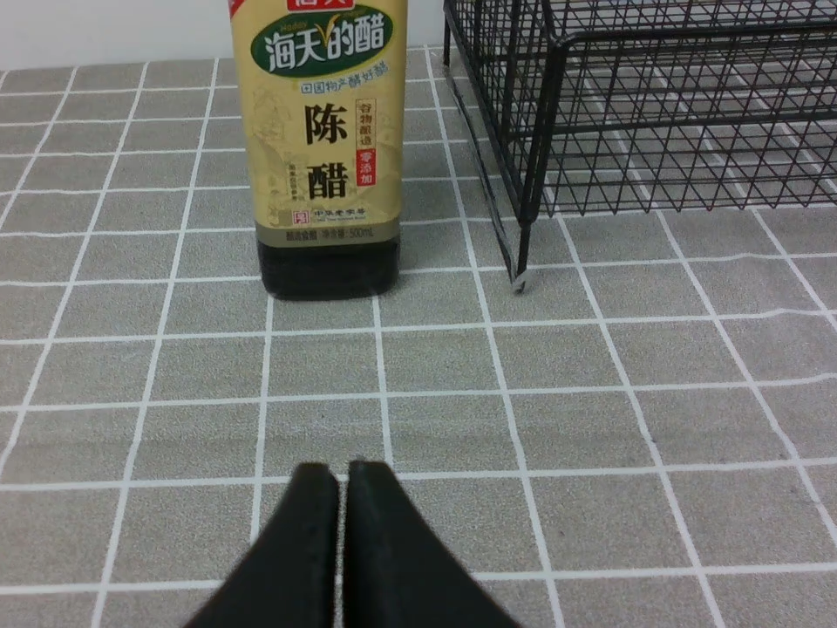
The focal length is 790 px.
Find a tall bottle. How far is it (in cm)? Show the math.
Position in the image: (322, 147)
Opposite edges: (247, 150), (401, 150)
Size in pixels = 401 - 247 = 154 px
Real size: about 6.1 cm
Distance = focal length * real size / size in pixels = 790 * 6.1 / 154 = 31.3 cm
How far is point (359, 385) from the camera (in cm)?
32.3
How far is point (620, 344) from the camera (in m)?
0.337
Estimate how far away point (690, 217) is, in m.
0.403
